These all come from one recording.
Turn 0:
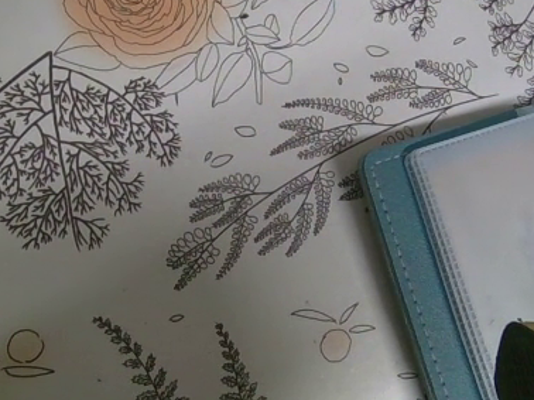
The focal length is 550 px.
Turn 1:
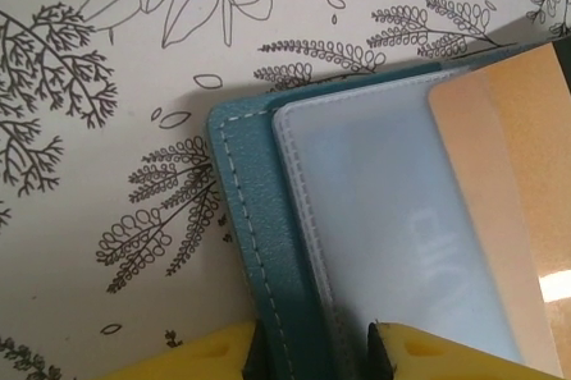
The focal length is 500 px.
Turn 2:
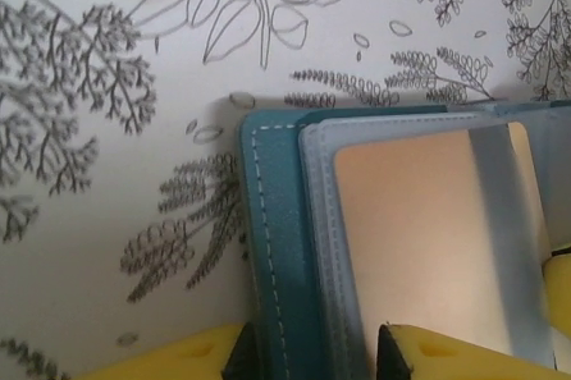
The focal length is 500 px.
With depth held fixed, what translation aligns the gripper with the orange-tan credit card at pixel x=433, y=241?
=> Right 1.0 inches, up 0.4 inches.
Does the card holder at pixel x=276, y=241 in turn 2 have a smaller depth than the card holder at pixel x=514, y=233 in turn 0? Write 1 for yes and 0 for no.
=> 1
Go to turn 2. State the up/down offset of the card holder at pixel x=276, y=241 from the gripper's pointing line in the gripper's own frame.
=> Up 0.7 inches.
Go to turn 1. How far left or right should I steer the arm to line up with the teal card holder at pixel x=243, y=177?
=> Left 0.5 inches.
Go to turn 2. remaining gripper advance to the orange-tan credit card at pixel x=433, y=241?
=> 0.8 inches.
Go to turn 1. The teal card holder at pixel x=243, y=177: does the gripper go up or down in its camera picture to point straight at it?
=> Up.
